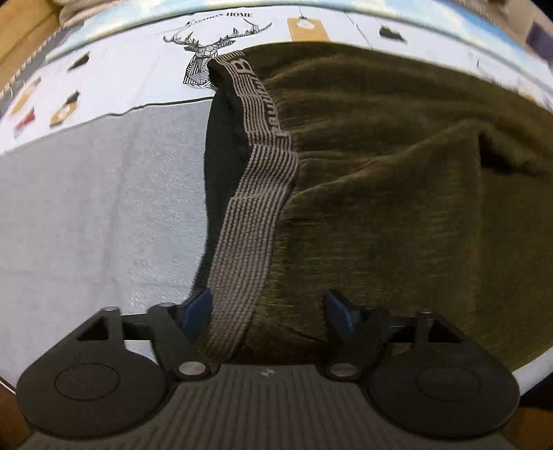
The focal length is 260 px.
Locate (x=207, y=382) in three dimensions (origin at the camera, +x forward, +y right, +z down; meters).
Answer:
(0.055, -0.015, 0.038)

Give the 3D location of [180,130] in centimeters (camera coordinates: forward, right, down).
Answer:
(23.5, -9.0, -10.1)

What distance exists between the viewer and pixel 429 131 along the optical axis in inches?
8.40

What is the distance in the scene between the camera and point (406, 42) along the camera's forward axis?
32.6 centimetres

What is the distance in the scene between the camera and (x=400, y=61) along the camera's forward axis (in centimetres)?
26.9

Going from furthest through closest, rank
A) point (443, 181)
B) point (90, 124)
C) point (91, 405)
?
1. point (90, 124)
2. point (443, 181)
3. point (91, 405)

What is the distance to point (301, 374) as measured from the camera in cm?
5.9

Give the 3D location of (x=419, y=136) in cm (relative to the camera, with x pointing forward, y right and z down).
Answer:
(20.9, 14.7, -9.2)

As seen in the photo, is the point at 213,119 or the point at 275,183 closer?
the point at 275,183

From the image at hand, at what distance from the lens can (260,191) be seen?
178 mm

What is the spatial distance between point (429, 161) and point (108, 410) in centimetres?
23.6

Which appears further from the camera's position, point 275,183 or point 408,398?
point 275,183

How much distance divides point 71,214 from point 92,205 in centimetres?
2.9

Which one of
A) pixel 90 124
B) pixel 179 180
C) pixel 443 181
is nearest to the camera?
pixel 443 181

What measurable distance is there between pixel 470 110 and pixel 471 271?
227 mm

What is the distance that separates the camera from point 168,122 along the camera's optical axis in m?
0.240

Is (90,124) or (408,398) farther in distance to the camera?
(90,124)

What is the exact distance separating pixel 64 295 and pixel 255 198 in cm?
19.4

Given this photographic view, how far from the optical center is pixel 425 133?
0.695 feet

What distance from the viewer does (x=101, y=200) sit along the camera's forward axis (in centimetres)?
20.7

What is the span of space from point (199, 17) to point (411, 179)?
0.478 metres

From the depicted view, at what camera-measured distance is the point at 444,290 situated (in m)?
0.155

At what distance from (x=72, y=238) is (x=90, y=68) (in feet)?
1.160
